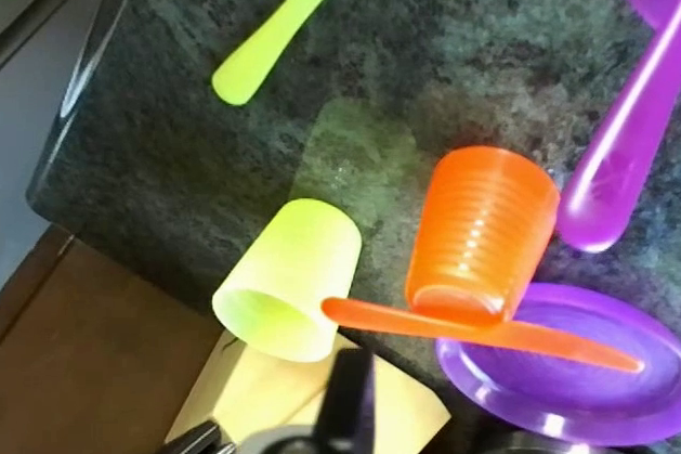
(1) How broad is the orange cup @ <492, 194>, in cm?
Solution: 6.7cm
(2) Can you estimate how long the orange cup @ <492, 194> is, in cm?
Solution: 9.5cm
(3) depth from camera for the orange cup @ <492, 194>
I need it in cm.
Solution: 41.3cm
